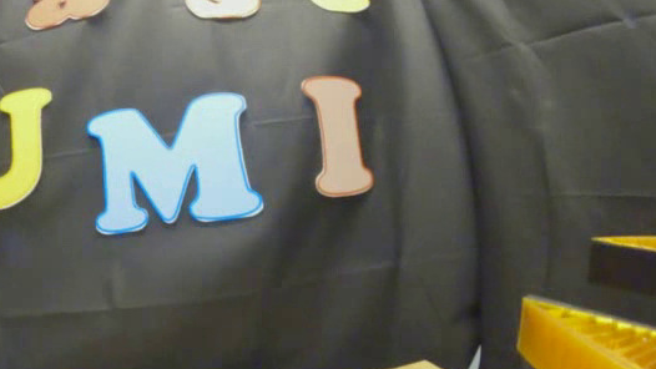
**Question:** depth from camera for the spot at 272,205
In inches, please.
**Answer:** I'd estimate 31in.

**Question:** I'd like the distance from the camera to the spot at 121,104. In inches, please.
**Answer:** Estimated at 28in.

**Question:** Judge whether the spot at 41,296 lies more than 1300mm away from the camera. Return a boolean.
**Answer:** False

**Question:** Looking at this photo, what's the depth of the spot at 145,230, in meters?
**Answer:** 0.69m from the camera.

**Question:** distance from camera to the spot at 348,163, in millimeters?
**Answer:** Depth: 855mm.

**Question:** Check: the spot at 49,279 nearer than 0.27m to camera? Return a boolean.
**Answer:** False

